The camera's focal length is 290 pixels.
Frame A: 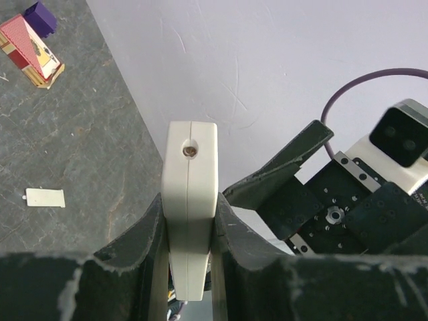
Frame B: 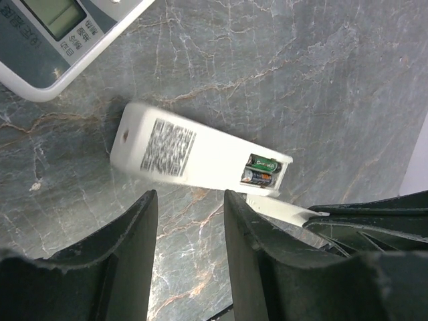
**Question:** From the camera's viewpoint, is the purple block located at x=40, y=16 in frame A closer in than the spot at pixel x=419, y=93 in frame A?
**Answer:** yes

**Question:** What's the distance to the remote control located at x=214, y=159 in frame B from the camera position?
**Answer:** about 0.172 meters

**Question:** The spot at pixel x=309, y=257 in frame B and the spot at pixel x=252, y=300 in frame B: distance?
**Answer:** about 0.020 meters

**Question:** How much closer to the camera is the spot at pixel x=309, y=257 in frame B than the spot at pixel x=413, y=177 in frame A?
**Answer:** 0.178 meters

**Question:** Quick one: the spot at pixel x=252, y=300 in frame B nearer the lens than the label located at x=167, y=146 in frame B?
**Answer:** yes

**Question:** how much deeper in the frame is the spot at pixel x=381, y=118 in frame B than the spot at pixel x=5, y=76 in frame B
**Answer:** about 0.333 meters

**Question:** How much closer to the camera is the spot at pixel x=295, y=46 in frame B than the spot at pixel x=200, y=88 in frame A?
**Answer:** 0.502 meters

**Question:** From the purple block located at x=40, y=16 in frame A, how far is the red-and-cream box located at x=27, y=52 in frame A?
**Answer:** about 0.079 meters

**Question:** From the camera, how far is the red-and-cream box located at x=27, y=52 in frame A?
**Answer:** about 0.406 meters

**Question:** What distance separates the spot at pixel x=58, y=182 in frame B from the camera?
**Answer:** about 0.132 meters

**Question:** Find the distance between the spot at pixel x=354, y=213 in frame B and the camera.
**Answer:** about 0.211 meters

